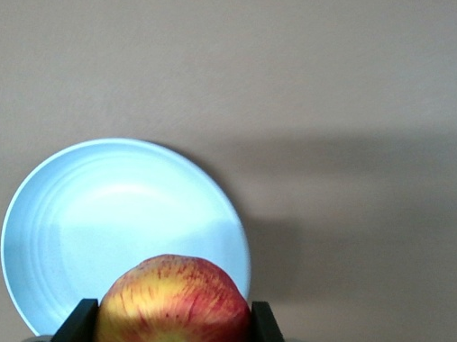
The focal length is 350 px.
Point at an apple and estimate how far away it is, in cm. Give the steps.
Location: (172, 336)
Endpoints: (95, 331), (249, 331)
Apparent size = 249 - 95 = 154 px
Physical size ≈ 6.1 cm
Distance from the camera = focal length × physical size / apparent size = 350 × 6.1 / 154 = 13.9 cm
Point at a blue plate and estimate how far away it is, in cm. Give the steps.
Location: (106, 205)
Endpoints: (1, 250), (232, 206)
Apparent size = √((232 - 1)² + (250 - 206)²) = 235 px
Physical size ≈ 18.8 cm
Distance from the camera = focal length × physical size / apparent size = 350 × 18.8 / 235 = 28.0 cm
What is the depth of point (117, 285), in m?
0.15
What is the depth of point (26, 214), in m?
0.28
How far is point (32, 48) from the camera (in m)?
0.27
